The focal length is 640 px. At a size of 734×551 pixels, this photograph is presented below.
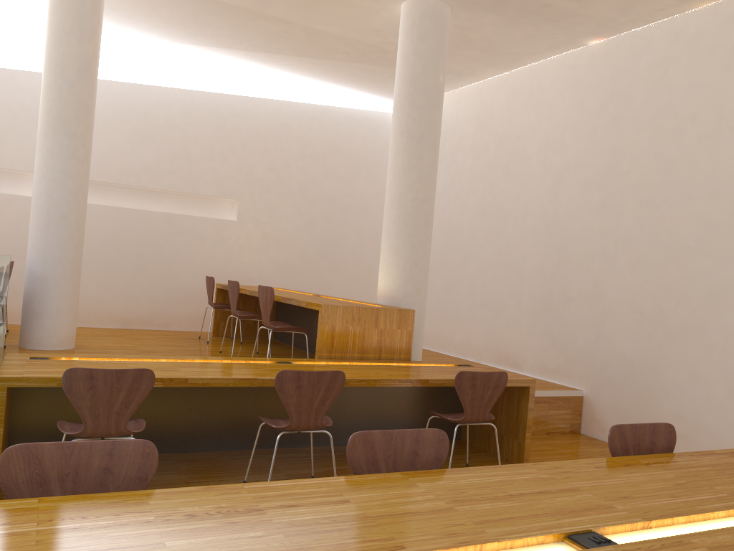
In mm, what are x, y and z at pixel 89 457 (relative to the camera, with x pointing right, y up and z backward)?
(-745, -488, -1705)

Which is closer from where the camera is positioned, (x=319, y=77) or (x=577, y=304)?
(x=577, y=304)

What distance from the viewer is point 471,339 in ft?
23.2

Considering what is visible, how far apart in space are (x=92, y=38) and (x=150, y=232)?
2.53 m

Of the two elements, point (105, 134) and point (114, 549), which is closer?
point (114, 549)

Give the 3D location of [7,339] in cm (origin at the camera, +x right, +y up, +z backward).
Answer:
(-320, -57, -565)

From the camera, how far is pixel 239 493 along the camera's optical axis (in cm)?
166

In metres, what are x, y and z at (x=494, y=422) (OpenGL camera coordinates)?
(0.92, -1.06, -4.59)

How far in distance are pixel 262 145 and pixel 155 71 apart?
149 cm

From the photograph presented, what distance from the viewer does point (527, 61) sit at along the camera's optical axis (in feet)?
21.2

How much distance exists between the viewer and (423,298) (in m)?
5.34

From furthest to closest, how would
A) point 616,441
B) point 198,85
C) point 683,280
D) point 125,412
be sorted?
point 198,85, point 683,280, point 125,412, point 616,441

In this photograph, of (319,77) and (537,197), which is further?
(319,77)

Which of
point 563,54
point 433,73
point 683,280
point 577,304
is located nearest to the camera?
point 683,280

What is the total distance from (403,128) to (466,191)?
2.28 metres

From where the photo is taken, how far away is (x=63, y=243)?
5282 millimetres

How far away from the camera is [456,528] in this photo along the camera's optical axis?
1552 millimetres

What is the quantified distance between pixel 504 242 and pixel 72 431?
15.8 ft

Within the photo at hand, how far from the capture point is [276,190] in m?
8.06

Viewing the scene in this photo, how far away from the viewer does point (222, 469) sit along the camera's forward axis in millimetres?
3735

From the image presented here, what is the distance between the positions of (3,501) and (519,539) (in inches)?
47.9

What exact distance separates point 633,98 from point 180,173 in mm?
4957

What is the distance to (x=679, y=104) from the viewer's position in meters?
4.92
